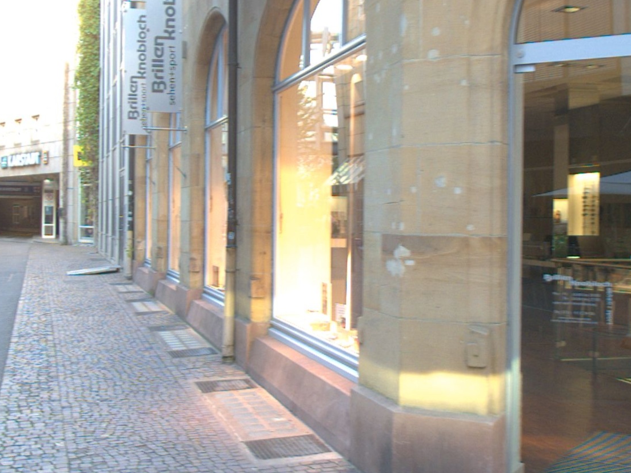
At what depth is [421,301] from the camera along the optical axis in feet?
15.9

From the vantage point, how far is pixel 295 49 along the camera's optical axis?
858 centimetres

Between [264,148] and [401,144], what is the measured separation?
12.1ft

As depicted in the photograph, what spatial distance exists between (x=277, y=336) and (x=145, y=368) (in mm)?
1428

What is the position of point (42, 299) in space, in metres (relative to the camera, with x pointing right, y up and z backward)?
(-4.80, -1.06, -16.03)

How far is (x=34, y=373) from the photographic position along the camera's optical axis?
8643 millimetres

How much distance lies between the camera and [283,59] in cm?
847

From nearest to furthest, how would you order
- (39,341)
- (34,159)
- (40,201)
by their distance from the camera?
(39,341) → (34,159) → (40,201)

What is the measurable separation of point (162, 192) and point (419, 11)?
11.7 meters

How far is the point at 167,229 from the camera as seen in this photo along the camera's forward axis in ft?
52.8

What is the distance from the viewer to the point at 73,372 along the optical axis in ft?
28.3

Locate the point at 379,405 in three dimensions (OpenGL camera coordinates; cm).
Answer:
(36, -91, -522)

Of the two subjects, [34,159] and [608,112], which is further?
[34,159]

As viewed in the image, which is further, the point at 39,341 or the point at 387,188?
the point at 39,341

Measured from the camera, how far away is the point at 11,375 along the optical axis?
8.65 meters

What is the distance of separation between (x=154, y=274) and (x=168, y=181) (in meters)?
1.64

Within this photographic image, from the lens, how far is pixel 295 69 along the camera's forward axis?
8.61 m

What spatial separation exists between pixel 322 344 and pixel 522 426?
2460 mm

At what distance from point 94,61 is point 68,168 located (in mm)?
9930

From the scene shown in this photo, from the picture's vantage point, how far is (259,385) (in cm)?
806

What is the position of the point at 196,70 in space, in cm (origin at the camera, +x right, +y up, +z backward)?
(-158, 210, -1214)

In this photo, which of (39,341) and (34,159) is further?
(34,159)

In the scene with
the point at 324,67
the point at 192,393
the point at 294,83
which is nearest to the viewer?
the point at 324,67
